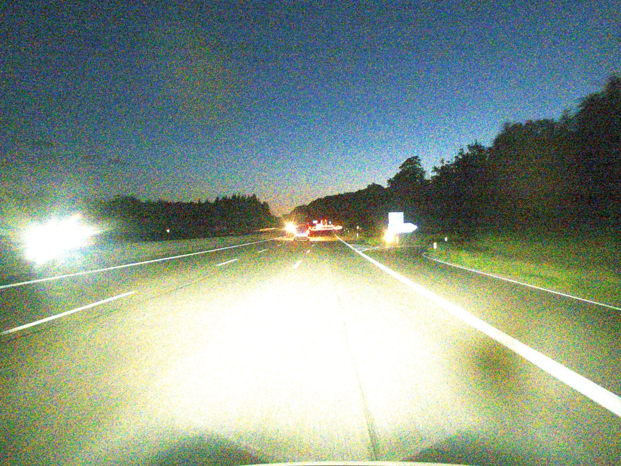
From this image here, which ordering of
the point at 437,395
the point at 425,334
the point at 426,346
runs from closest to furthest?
the point at 437,395
the point at 426,346
the point at 425,334

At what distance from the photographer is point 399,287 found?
58.2 feet

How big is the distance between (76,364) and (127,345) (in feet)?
3.92

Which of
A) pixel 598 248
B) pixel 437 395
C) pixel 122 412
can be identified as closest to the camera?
pixel 122 412

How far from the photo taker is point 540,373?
684 centimetres

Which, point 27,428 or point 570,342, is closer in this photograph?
point 27,428

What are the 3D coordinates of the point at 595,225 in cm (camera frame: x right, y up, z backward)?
(1290, 32, -2788)

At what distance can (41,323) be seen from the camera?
10483 millimetres

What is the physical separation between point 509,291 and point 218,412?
13121mm

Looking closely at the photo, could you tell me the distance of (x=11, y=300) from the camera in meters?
13.7

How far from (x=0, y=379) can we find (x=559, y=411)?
17.7ft

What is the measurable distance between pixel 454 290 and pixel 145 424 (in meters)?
13.1

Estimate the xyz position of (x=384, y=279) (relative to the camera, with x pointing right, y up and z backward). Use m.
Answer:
(2.44, -1.47, -20.58)

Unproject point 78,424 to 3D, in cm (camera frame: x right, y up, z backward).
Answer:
(-182, -143, -501)

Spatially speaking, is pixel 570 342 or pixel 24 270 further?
pixel 24 270

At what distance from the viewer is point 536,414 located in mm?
5344

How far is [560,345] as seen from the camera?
27.9ft

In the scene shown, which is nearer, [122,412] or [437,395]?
[122,412]

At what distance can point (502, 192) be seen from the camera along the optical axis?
45.1 meters

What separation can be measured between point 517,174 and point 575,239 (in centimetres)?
1669

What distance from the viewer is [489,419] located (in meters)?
5.27

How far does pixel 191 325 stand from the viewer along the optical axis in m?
10.3

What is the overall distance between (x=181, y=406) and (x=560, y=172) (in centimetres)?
3425
